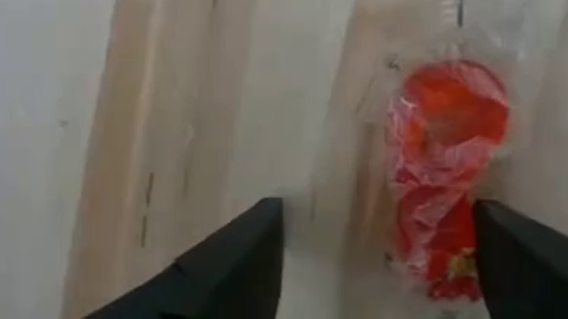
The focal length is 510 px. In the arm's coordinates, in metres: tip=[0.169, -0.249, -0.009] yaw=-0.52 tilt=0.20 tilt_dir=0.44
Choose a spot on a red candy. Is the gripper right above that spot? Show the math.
Red candy: pixel (444, 175)
Going straight down, the gripper lands at: (381, 221)
Gap right in the picture: about 0.012 m
Gap up in the picture: about 0.011 m
Picture right, in the arm's axes = (cos(yaw), sin(yaw)) = (cos(-0.52), sin(-0.52)) = (0.868, -0.497)
Picture up, in the arm's axes = (-sin(yaw), cos(yaw)) = (0.497, 0.868)
Move = gap right * picture right + gap up * picture up = 0.012 * (0.868, -0.497) + 0.011 * (0.497, 0.868) = (0.016, 0.004) m
New position = tip + move = (0.169, -0.249) + (0.016, 0.004) = (0.185, -0.245) m
Length of the move = sqrt(0.016^2 + 0.004^2) = 0.016 m
Lined up (within 0.02 m)? 0.016 < 0.02, so yes
